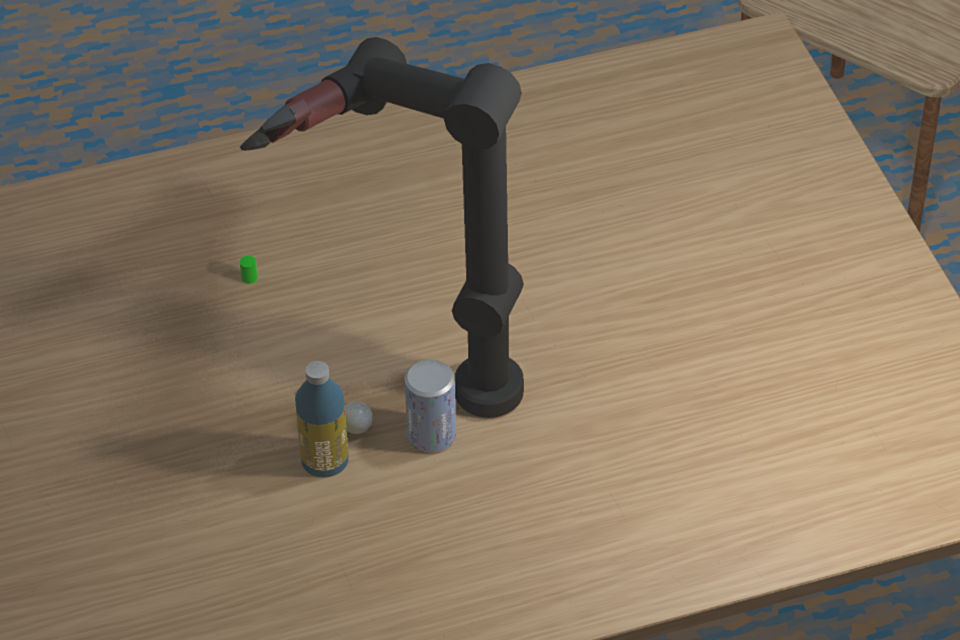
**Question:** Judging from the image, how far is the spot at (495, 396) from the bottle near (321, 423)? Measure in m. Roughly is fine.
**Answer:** Roughly 0.3 meters.

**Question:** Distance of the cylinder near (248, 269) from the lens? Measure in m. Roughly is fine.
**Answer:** The camera is 3.7 meters from the cylinder near (248, 269).

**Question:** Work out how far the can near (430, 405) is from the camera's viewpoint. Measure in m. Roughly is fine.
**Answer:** About 3.4 meters.

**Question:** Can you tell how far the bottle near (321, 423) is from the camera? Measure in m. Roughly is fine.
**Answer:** 3.3 meters or so.

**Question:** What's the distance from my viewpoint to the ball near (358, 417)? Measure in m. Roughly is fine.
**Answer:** 3.5 meters, roughly.

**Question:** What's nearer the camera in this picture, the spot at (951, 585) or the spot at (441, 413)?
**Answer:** The closer one is the spot at (441, 413).

